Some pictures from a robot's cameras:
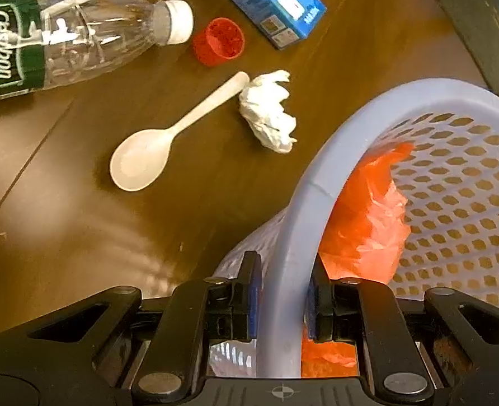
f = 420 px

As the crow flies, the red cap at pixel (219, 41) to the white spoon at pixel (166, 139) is 3.7 inches.
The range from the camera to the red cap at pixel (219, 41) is 12.6 inches.
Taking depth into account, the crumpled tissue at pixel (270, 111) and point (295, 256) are 9.1 inches apart.
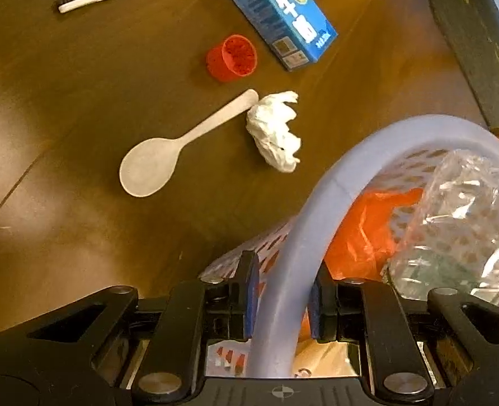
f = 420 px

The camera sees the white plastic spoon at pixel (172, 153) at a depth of 11.9 inches.
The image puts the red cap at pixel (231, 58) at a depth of 13.3 inches.
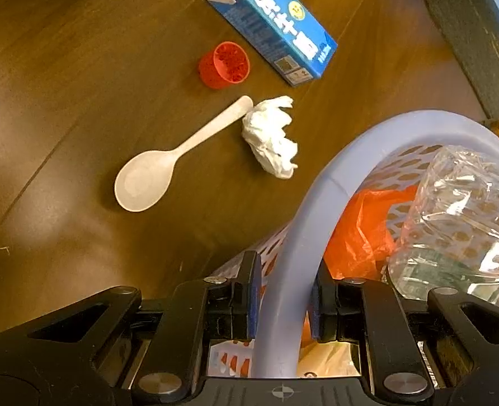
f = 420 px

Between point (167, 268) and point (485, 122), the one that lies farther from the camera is point (485, 122).
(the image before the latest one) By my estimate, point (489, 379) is 2.1 inches from the camera.
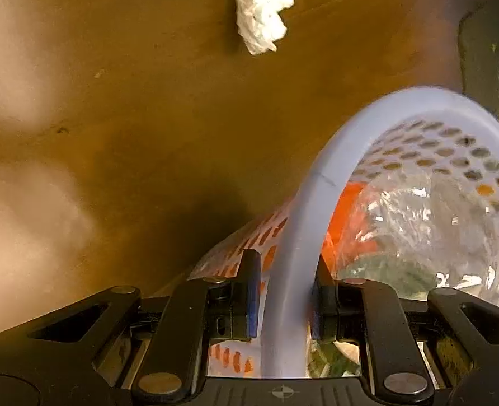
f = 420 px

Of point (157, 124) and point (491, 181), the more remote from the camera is point (157, 124).
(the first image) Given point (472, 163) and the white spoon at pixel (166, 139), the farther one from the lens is the white spoon at pixel (166, 139).
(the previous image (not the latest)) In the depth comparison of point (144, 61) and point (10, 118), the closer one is point (10, 118).
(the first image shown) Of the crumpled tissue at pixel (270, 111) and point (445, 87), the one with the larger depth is the crumpled tissue at pixel (270, 111).
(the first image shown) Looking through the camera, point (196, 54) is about 12.6 inches away.
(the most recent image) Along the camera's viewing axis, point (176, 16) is 10.1 inches out.
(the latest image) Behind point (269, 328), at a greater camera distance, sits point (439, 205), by 4.0 inches.
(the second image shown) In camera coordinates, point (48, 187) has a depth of 10.0 inches.
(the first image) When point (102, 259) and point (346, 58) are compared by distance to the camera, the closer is point (102, 259).
